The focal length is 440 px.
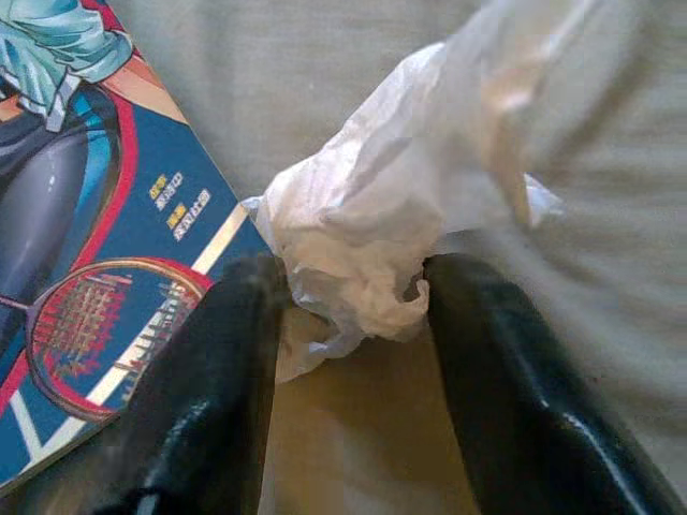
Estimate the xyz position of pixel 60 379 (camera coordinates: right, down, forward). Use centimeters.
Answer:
(-6.7, 2.9, 10.2)

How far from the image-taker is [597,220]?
12.3 cm

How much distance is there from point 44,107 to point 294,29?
0.079 m

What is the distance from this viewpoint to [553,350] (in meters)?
0.060

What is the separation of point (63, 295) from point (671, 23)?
0.677ft

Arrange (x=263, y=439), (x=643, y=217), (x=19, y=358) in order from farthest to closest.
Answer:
1. (x=643, y=217)
2. (x=19, y=358)
3. (x=263, y=439)

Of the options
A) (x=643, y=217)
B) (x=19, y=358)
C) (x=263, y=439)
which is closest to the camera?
(x=263, y=439)

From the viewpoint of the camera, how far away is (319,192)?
104 mm

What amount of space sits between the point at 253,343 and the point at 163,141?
0.255ft

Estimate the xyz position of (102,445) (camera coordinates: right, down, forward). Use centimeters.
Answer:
(-5.8, 4.5, 10.3)

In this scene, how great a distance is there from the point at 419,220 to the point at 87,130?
0.094m

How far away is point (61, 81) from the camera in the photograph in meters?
0.120

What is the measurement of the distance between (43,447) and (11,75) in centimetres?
10.0

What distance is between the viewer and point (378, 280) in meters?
0.092

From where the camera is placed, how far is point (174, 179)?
114mm

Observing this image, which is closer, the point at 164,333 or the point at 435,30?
the point at 164,333

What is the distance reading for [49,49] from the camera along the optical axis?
0.401 feet

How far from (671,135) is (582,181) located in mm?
36

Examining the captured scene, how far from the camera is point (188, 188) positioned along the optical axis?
0.114m

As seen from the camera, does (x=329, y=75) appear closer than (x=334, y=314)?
No

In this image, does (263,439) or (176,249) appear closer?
(263,439)

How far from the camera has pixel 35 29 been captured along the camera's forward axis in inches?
4.87

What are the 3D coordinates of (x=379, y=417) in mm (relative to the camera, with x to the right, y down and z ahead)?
(9, 38, 102)
